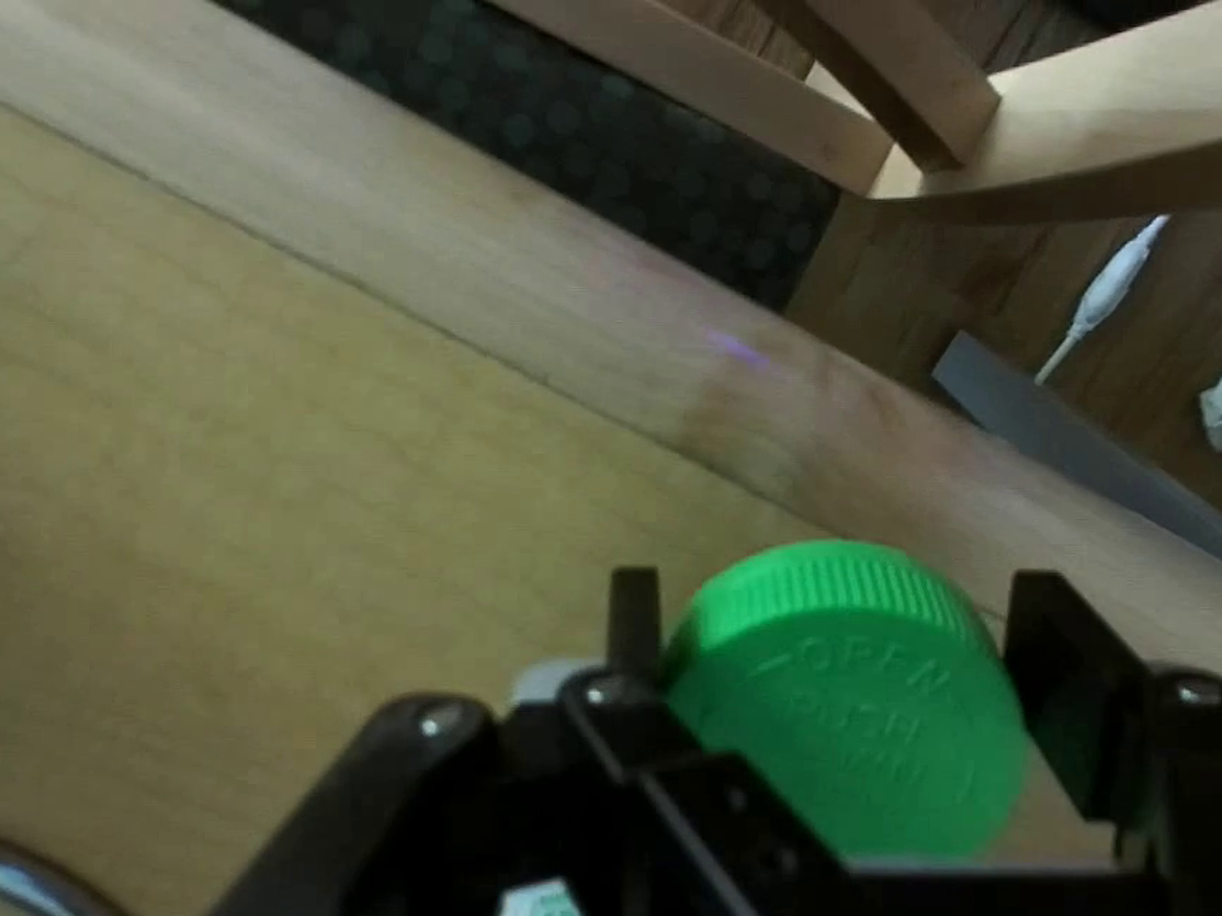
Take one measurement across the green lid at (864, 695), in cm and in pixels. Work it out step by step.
True span ≈ 5.8 cm
Endpoints: (714, 576), (1010, 812)
Span in pixels = √((1010 − 714)² + (812 − 576)²) = 379 px
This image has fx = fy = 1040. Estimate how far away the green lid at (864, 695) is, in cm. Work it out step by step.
Depth = focal length × true span / span in pixels = 1040 × 5.8 / 379 = 15.9 cm
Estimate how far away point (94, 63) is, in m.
0.162
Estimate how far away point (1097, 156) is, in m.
0.272
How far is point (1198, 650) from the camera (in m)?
0.202
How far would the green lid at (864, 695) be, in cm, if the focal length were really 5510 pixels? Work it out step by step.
Depth = focal length × true span / span in pixels = 5510 × 5.8 / 379 = 84.3 cm
